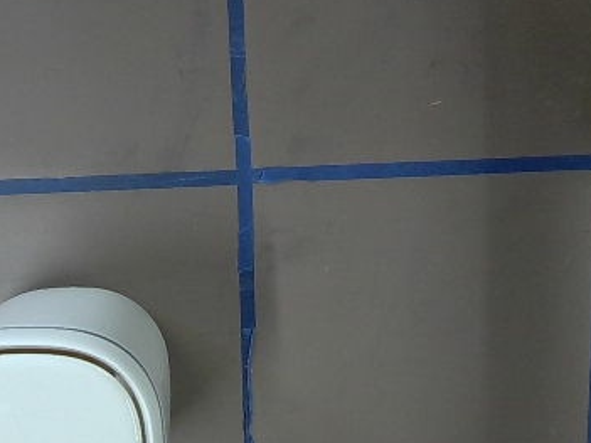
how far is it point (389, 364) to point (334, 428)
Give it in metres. 0.058 m.
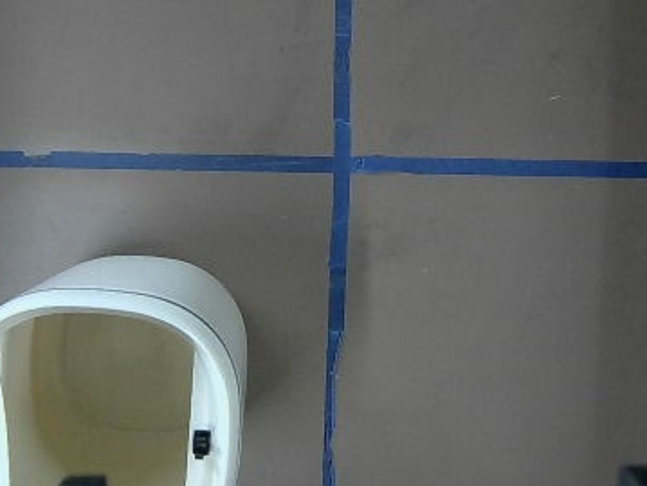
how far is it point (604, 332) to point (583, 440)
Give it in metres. 0.069 m.
